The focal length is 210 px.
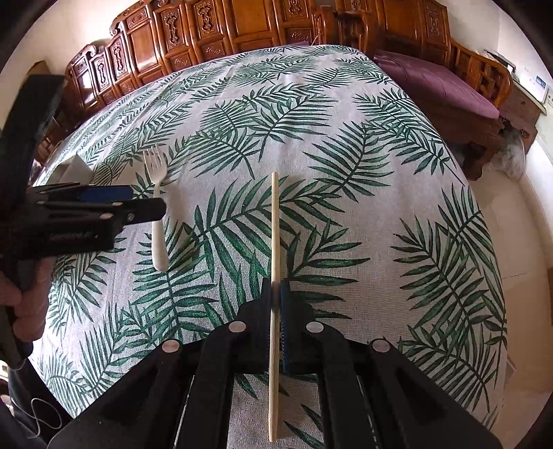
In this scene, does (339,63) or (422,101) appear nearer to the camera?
(339,63)

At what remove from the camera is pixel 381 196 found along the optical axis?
15.1 centimetres

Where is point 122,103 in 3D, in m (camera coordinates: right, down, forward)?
(-0.499, -0.422, 0.461)

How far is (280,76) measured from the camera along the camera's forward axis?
29.5 centimetres

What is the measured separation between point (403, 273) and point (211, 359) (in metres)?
0.124

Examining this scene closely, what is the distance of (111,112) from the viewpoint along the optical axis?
1.487 ft

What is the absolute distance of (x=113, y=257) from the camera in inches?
6.46

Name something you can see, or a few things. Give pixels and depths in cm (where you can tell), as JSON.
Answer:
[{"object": "fork", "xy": [157, 179], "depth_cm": 20.0}, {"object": "white container", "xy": [74, 169]}, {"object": "pale wooden chopstick", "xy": [274, 225], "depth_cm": 14.7}, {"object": "purple cushion", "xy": [435, 86]}]

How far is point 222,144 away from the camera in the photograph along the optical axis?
212 mm

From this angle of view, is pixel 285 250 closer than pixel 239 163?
Yes

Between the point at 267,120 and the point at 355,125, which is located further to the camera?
the point at 267,120

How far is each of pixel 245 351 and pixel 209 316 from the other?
0.217 feet

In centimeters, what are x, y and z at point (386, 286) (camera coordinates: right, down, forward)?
(7.1, 3.4, 12.0)

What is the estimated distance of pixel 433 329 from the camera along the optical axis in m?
0.099

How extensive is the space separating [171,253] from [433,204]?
219mm

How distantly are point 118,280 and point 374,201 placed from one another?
0.227 m

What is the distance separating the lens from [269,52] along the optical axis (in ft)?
1.302

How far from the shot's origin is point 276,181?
169 mm
